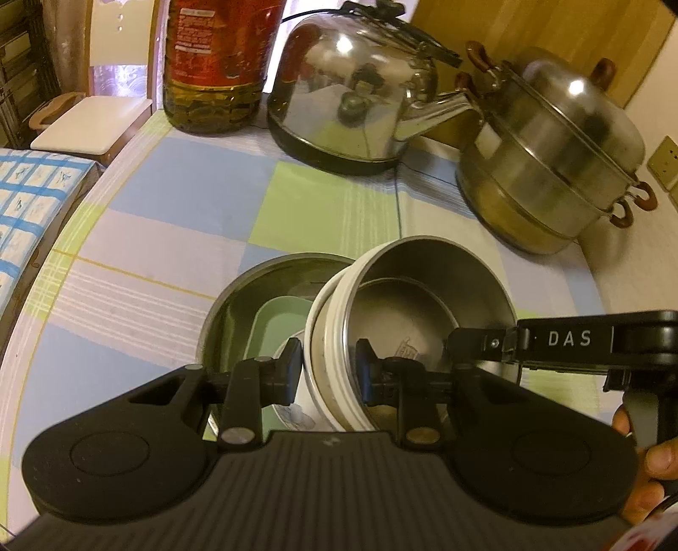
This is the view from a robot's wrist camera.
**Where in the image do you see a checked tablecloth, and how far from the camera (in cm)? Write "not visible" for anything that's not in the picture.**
(169,237), 29.9 centimeters

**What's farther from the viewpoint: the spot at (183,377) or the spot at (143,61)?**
the spot at (143,61)

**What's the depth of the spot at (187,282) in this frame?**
about 27.9 centimeters

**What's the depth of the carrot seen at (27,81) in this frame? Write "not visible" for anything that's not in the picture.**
not visible

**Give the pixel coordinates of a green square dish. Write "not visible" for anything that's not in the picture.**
(276,321)

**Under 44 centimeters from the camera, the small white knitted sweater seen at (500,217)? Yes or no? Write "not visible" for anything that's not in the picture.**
not visible

